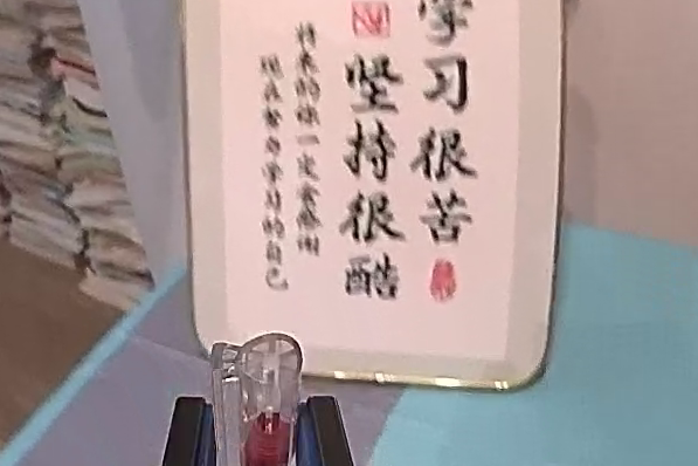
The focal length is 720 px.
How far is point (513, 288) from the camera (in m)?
0.342
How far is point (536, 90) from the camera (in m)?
0.319
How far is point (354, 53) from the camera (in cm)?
34.1
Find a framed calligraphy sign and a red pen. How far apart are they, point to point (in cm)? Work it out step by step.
Framed calligraphy sign: at (373, 56), depth ≈ 33.8 cm
Red pen: at (269, 363), depth ≈ 12.9 cm
Offset in the image plane ≈ 12.1 cm
Depth offset = 33.8 − 12.9 = 20.9 cm
Straight-line distance = √(offset in the image plane² + depth offset²) = √(12.1² + 20.9²) = 24.1 cm
